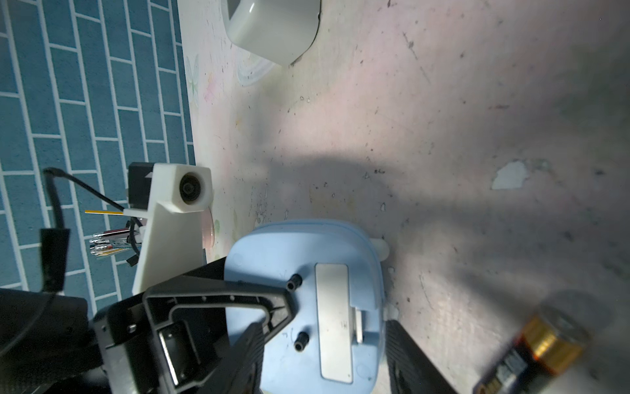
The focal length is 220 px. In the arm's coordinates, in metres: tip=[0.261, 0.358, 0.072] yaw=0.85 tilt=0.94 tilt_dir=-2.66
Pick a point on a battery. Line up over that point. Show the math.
Battery: pixel (552, 339)
Going straight down, the gripper lands at: (348, 314)
Offset right in the picture ≈ 0.063 m
Offset up in the picture ≈ 0.013 m, after correcting for the viewing angle (in raw pixels, the point is below the landing spot)
Picture right, in the arm's axes = (cos(yaw), sin(yaw)) = (cos(0.85), sin(0.85)) = (0.660, 0.751)
Picture up, in the arm's axes = (-sin(yaw), cos(yaw)) = (-0.751, 0.660)
Move = offset right · picture right + offset up · picture up = 0.063 · (0.660, 0.751) + 0.013 · (-0.751, 0.660) = (0.032, 0.056) m
New position = tip + move = (0.261, 0.358) + (0.032, 0.056) = (0.293, 0.414) m
Distance to move = √(0.032² + 0.056²) = 0.064 m
Lined up before moving (within 0.02 m)? 0.064 ≥ 0.02, so no
